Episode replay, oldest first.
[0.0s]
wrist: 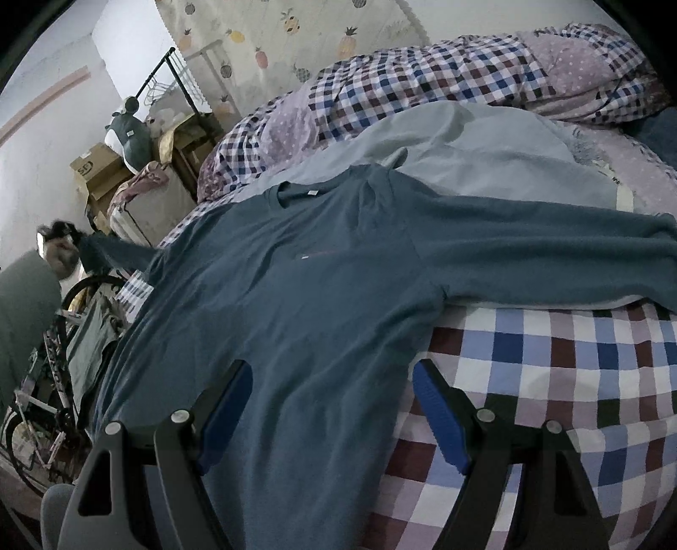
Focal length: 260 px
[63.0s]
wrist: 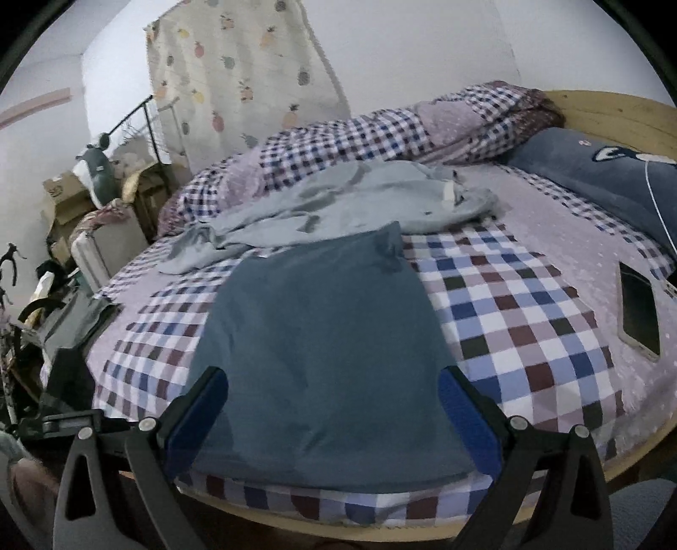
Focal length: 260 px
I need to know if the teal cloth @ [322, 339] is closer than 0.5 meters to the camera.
Yes.

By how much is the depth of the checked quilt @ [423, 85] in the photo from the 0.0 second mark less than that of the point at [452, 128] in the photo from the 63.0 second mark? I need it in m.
0.292

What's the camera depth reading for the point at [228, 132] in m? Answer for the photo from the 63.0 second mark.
1.289

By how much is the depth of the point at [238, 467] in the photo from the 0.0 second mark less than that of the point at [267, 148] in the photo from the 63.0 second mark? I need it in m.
0.794

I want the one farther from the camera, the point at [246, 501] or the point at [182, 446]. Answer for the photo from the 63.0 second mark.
point at [246, 501]

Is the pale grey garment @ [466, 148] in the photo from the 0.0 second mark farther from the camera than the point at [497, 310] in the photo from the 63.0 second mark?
Yes.

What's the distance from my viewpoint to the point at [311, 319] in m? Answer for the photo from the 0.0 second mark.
0.233

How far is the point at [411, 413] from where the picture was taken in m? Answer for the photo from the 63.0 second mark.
0.178

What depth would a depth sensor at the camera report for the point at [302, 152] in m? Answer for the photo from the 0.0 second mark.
0.672

